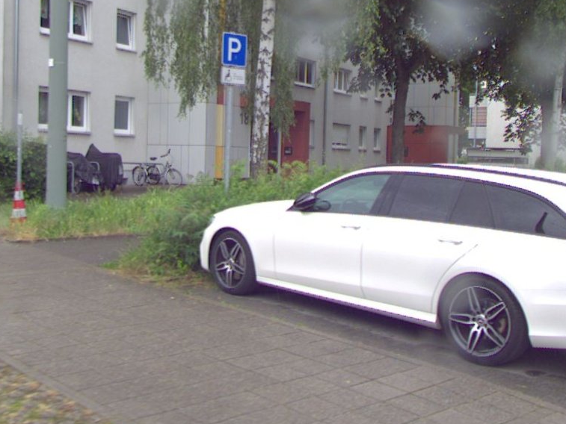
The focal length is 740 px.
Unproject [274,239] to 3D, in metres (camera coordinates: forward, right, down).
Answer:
(7.48, -0.10, 0.26)

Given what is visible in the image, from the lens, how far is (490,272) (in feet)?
19.3

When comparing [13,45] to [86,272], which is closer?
[86,272]

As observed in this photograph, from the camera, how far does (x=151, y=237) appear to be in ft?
29.0

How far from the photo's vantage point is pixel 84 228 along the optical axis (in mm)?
11243

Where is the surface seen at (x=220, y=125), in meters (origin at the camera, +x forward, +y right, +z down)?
(23.79, -2.05, -2.70)

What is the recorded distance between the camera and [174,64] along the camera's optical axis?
14453 millimetres

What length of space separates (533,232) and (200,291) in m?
3.51

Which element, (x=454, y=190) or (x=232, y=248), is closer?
(x=454, y=190)

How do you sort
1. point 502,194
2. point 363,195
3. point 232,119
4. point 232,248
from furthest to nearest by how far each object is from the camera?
point 232,119 > point 232,248 > point 363,195 > point 502,194

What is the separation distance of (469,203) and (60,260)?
5143mm

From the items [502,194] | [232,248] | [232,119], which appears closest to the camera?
[502,194]

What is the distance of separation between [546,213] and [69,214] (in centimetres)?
783

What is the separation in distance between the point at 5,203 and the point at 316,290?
261 inches

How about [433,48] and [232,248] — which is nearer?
[232,248]

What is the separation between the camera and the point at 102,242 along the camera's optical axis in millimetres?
10506

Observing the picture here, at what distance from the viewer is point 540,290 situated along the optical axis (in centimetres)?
560

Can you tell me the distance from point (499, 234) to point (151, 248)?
14.2 ft

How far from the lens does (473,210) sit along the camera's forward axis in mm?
6114

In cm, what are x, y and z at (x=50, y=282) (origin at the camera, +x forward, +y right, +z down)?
(767, -245, 71)

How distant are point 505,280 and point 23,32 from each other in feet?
55.9

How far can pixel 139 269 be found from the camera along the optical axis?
8.59m

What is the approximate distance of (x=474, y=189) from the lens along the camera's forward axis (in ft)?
20.0
